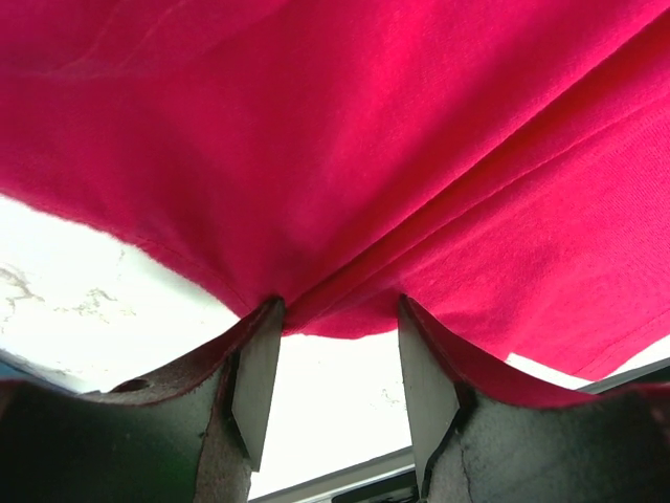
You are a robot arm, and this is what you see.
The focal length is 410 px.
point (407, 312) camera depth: 12.4 centimeters.
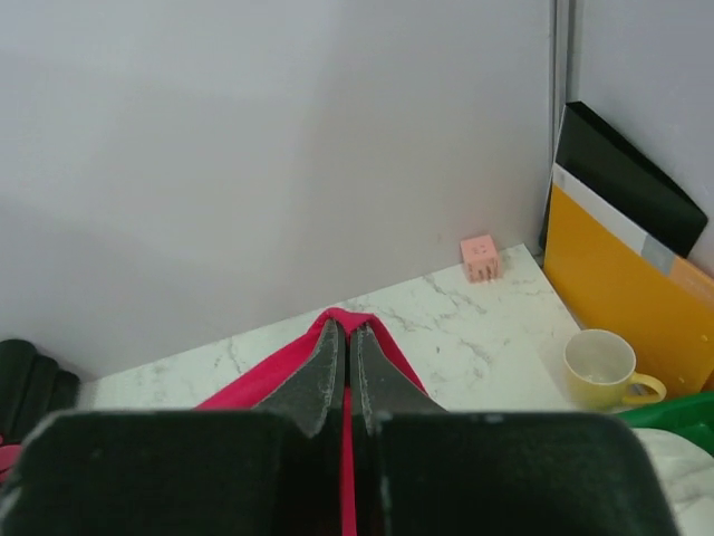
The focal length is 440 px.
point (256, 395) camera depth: 15.0 centimeters.
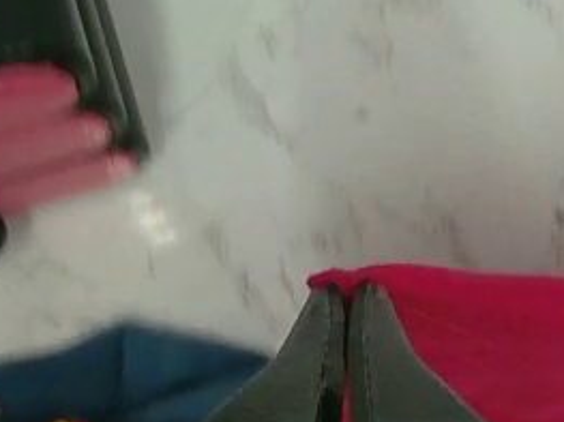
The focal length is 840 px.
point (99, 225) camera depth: 49.0 centimeters.
